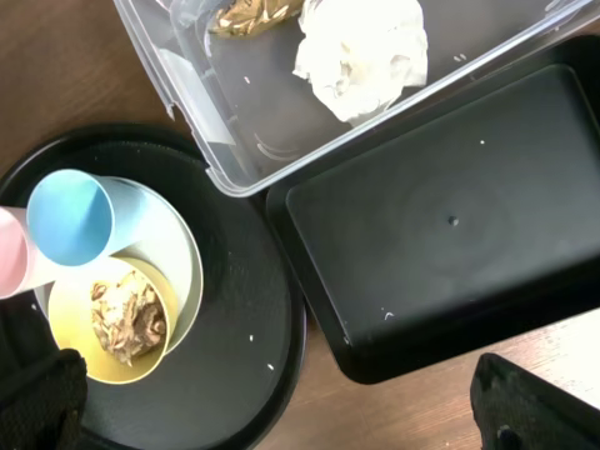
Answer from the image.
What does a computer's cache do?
It keeps recently or often used data close at hand so it can be accessed faster.
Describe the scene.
A wooden table is seen from above, with a round black tray on the left holding a pale plate and pastel cups, one with crumpled scraps inside. A rectangular black tray sits on the right, and a clear plastic container at the top holds a crumpled white tissue and a brownish-gold wrapper. Dark gripper fingers show at the bottom corners.
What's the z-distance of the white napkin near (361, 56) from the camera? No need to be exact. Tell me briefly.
It's about 31 centimetres away.
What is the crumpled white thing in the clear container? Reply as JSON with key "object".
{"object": "crumpled tissue or napkin"}
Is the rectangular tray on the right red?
No, it's black.
